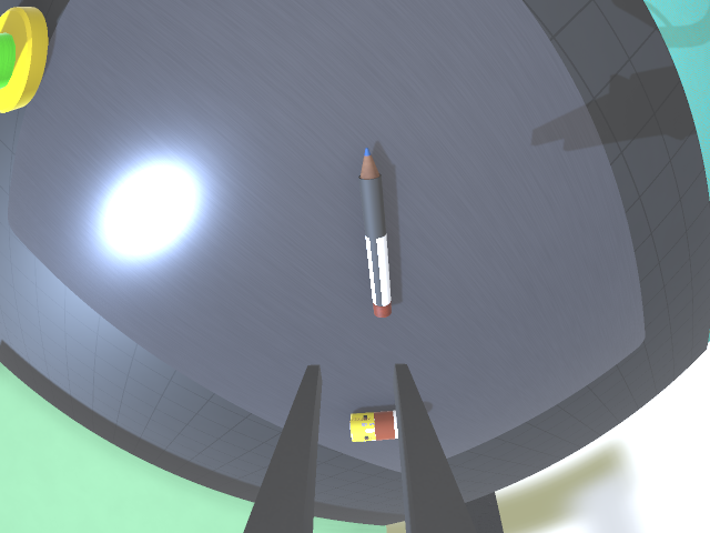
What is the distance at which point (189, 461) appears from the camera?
0.465m

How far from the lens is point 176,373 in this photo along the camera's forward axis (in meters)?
0.299

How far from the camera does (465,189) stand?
19.0cm

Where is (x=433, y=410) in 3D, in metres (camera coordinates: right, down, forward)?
(0.091, 0.167, 0.333)

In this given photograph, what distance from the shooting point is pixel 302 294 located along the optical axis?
9.28 inches

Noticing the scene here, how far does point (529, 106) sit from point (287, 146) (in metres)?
0.152

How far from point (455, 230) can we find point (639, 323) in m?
0.306

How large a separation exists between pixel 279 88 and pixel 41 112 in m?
0.210

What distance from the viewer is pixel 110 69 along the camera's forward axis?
0.441 feet

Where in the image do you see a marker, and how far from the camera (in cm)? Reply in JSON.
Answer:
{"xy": [375, 234], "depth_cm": 19.3}

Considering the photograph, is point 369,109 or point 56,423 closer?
point 369,109

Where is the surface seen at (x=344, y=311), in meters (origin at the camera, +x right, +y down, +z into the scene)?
(-0.008, 0.035, 0.245)

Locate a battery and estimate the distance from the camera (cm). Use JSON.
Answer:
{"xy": [374, 425], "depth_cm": 30.5}

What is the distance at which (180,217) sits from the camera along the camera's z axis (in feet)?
0.649

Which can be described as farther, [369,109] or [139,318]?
[139,318]

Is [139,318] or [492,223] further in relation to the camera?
[139,318]

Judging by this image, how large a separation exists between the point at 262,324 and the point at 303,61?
0.656 ft

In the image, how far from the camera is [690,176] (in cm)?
16.8

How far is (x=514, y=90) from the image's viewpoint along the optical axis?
153 millimetres
